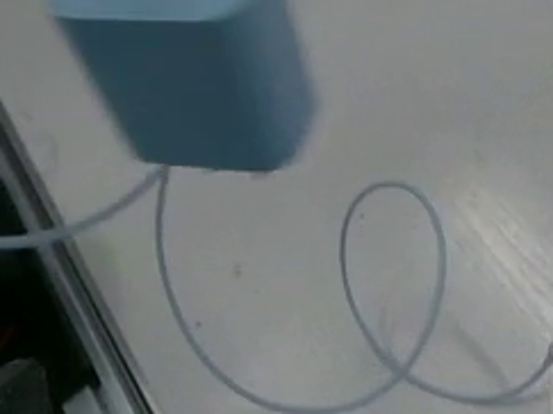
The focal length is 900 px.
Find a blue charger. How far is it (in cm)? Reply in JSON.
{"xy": [190, 53], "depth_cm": 16.4}
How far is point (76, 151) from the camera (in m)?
0.645
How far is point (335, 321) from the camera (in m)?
0.517
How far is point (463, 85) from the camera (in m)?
0.548
